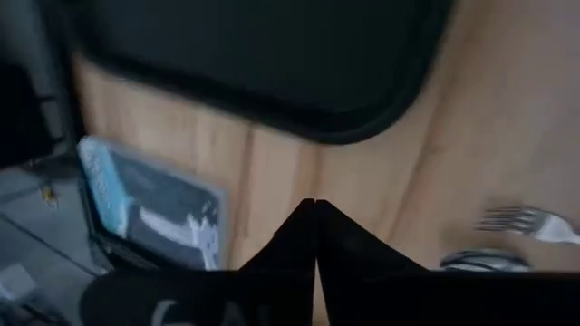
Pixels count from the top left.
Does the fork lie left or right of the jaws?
right
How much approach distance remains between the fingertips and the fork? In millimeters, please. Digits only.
82
